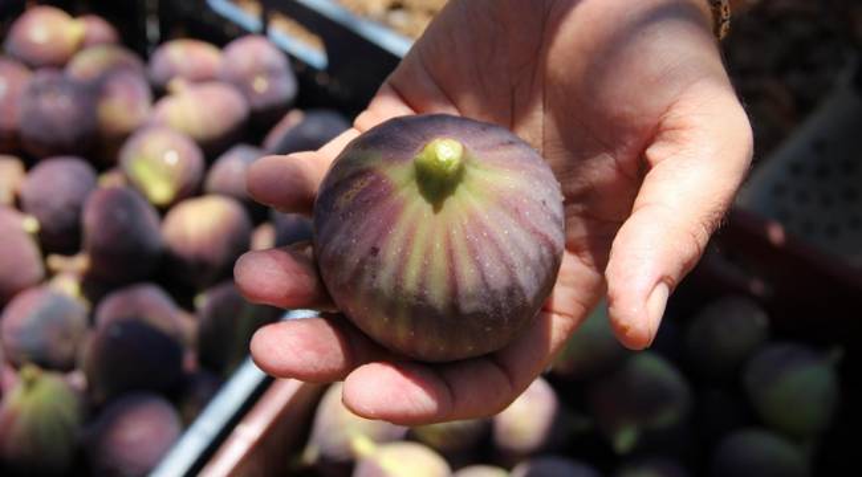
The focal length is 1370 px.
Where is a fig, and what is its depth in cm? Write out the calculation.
Location: (439, 235)
Edges: (320, 190), (556, 277)
Size in pixels = √((556 − 320)² + (277 − 190)²) = 252 px
Physical size ≈ 6.0 cm
Depth = focal length × physical size ÷ size in pixels = 1370 × 6.0 ÷ 252 = 32.6 cm
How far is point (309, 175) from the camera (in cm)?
37.6
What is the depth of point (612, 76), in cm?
37.2
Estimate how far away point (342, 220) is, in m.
0.33
